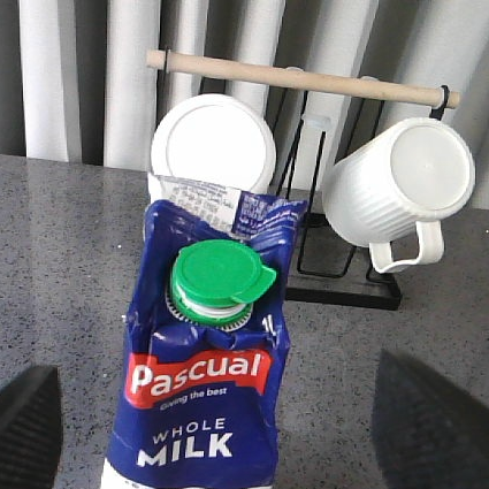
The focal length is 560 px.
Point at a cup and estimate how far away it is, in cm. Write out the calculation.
Pixel: (410, 178)
Opposite edges: (345, 239), (471, 156)
Span in the image = sqrt((471 - 345)^2 + (239 - 156)^2) = 151 px
Actual span ≈ 11.4 cm
Depth = focal length * actual span / span in the image = 560 * 11.4 / 151 = 42.3 cm
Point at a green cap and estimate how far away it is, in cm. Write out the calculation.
Pixel: (218, 275)
Opposite edges: (185, 316), (244, 245)
Span in the image = sqrt((244 - 185)^2 + (316 - 245)^2) = 92 px
Actual span ≈ 3.2 cm
Depth = focal length * actual span / span in the image = 560 * 3.2 / 92 = 19.5 cm
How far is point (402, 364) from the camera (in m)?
0.100
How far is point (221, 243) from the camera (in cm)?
19.9
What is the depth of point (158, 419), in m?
0.193
